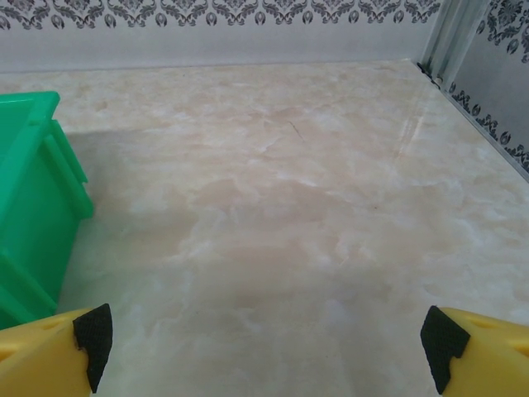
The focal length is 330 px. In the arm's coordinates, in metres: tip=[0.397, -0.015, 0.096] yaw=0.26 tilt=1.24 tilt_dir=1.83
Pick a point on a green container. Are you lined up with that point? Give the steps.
Green container: pixel (45, 200)
Spot straight below the gripper: below the picture
Offset right in the picture ≈ -0.120 m
Offset up in the picture ≈ 0.084 m
Picture right, in the arm's axes = (cos(yaw), sin(yaw)) = (cos(0.26), sin(0.26)) = (0.966, 0.257)
Picture up, in the arm's axes = (-sin(yaw), cos(yaw)) = (-0.257, 0.966)
Move = offset right × picture right + offset up × picture up = -0.120 × (0.966, 0.257) + 0.084 × (-0.257, 0.966) = (-0.138, 0.050) m
New position = tip + move = (0.397, -0.015) + (-0.138, 0.050) = (0.259, 0.035) m
Distance to move = √((-0.138)² + 0.050²) = 0.147 m
Lined up (within 0.02 m)? 0.147 ≥ 0.02, so no
